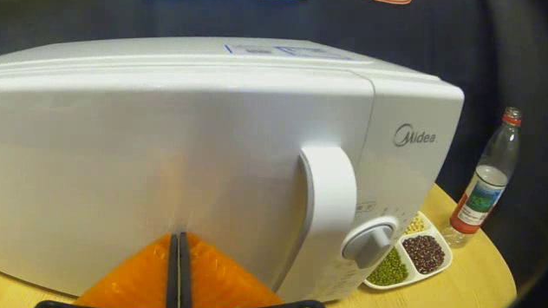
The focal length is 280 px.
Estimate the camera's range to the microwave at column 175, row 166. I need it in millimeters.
Somewhere near 112 millimeters.
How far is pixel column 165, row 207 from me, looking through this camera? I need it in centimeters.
Around 12.3 centimeters.
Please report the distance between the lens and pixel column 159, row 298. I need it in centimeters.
That's 8.4 centimeters.
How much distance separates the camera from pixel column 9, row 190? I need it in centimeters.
About 10.5 centimeters from the camera.
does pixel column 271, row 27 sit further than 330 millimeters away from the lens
Yes.
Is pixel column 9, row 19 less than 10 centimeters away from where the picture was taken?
No.
